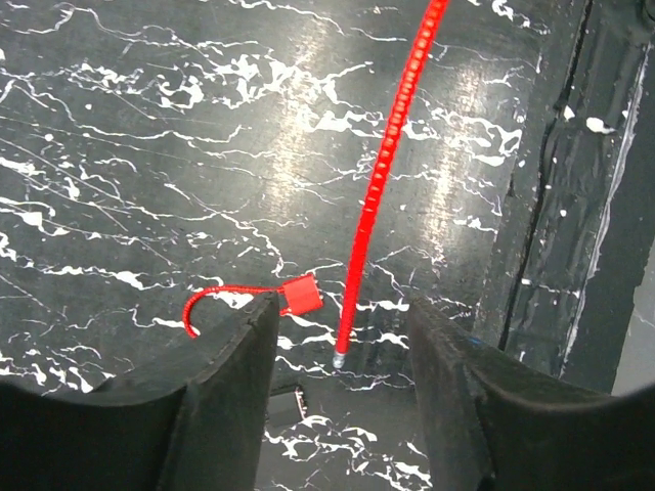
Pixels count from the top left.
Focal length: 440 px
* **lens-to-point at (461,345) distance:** 10 centimetres
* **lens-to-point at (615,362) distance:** 43 centimetres
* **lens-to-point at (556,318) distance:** 43 centimetres
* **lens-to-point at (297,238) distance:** 43 centimetres
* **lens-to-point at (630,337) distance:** 43 centimetres
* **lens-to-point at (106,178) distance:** 44 centimetres
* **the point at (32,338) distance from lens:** 45 centimetres
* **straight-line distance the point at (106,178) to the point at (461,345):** 43 centimetres
